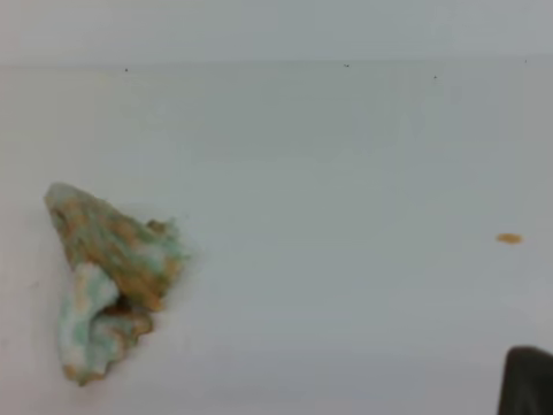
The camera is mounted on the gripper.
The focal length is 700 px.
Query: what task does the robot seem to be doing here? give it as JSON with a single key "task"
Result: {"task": "wiping marks off a white surface"}
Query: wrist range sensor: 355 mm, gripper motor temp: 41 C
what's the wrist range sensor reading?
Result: 355 mm
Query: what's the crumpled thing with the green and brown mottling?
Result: It looks like a crumpled rag or cloth.
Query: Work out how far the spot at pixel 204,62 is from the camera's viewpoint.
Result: 58.7 centimeters
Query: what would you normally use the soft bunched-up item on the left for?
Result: wiping surfaces clean
